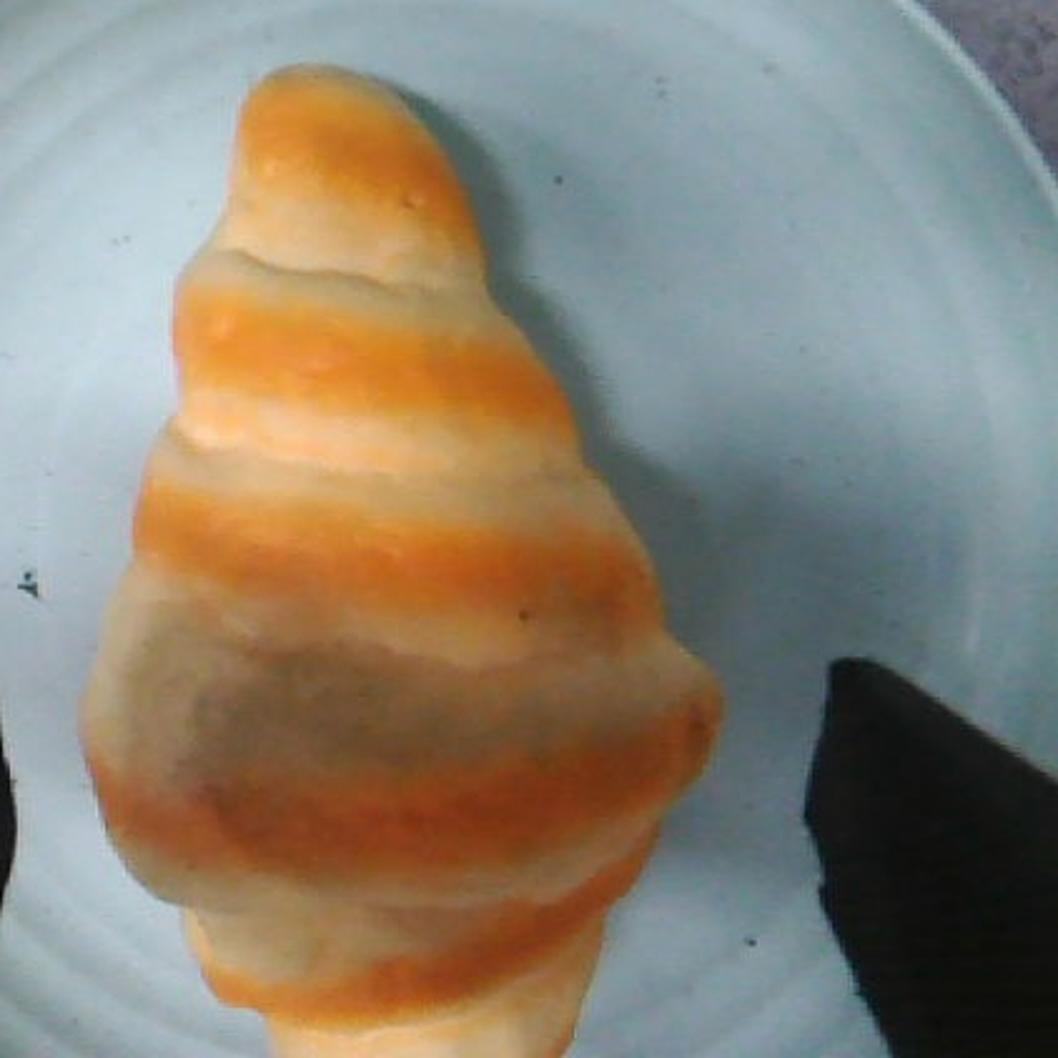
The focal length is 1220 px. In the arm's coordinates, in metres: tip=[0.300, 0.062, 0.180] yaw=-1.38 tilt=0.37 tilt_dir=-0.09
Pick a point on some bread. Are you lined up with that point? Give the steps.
Bread: at (399, 718)
Spot straight below the gripper: (407, 698)
Offset right in the image ~ 0.000 m
Offset up in the image ~ -0.002 m
Image right, in the arm's axes = (cos(yaw), sin(yaw)) = (cos(-1.38), sin(-1.38)) = (0.190, -0.982)
Image up, in the arm's axes = (-sin(yaw), cos(yaw)) = (0.982, 0.190)
Move = offset right * image right + offset up * image up = 0.000 * (0.190, -0.982) + (-0.002) * (0.982, 0.190) = (-0.002, 0.000) m
Goal = tip + move = (0.300, 0.062) + (-0.002, 0.000) = (0.298, 0.062) m
Length of the move = sqrt((-0.002)**2 + 0.000**2) = 0.002 m
Lined up (within 0.02 m)? 0.002 < 0.02, so yes
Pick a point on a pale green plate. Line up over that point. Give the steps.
Pale green plate: at (796, 267)
Spot straight below the gripper: (407, 698)
Offset right in the image ~ 0.068 m
Offset up in the image ~ 0.055 m
Image right, in the arm's axes = (cos(yaw), sin(yaw)) = (cos(-1.38), sin(-1.38)) = (0.190, -0.982)
Image up, in the arm's axes = (-sin(yaw), cos(yaw)) = (0.982, 0.190)
Move = offset right * image right + offset up * image up = 0.068 * (0.190, -0.982) + 0.055 * (0.982, 0.190) = (0.067, -0.056) m
Goal = tip + move = (0.300, 0.062) + (0.067, -0.056) = (0.367, 0.006) m
Length of the move = sqrt(0.067**2 + (-0.056)**2) = 0.087 m
Lined up to begin with (within 0.02 m)? 0.087 >= 0.02, so no
